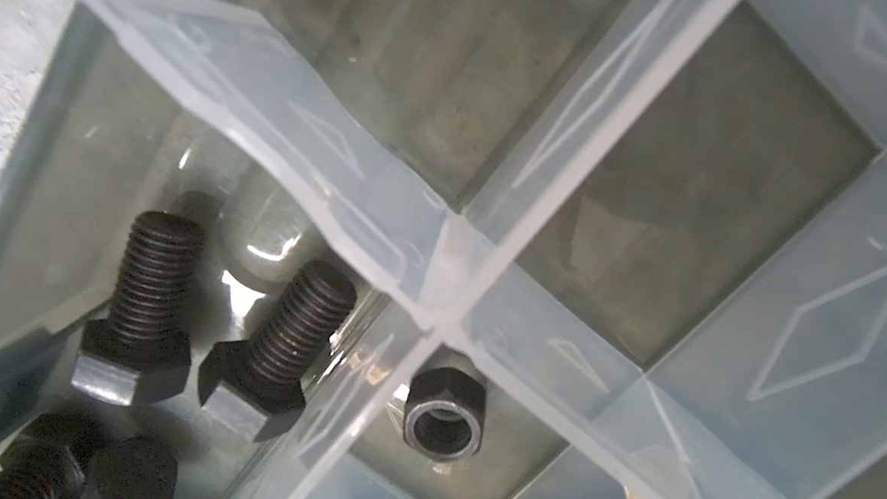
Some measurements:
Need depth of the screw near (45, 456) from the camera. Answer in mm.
145 millimetres

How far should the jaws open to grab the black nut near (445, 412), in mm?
21 millimetres

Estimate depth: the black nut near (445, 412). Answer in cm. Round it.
14 centimetres

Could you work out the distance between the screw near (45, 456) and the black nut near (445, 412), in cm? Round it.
11 centimetres

